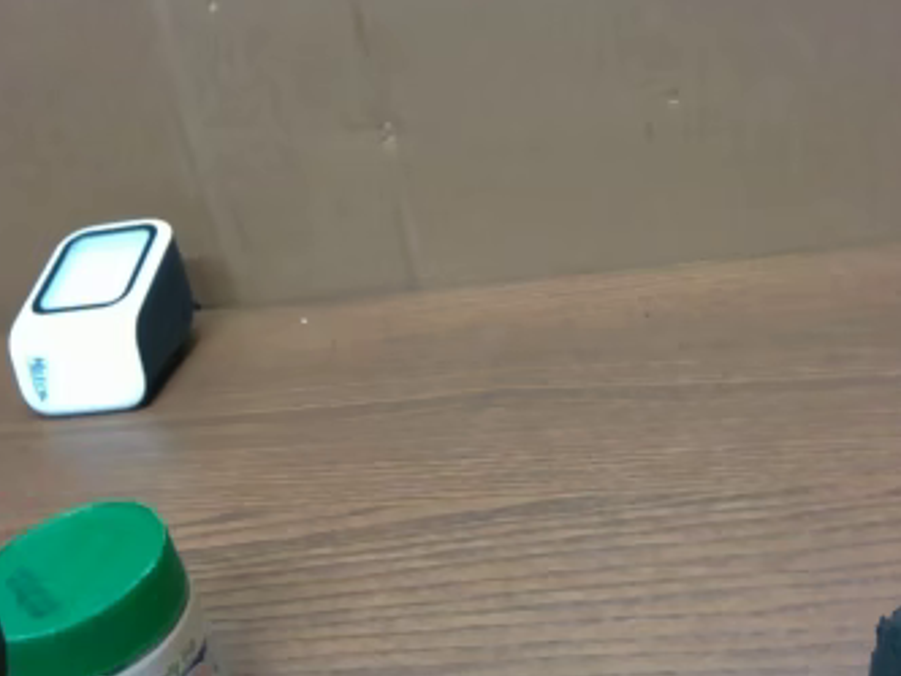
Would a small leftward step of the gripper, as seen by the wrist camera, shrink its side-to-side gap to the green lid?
yes
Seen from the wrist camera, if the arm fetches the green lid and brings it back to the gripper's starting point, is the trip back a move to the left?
no
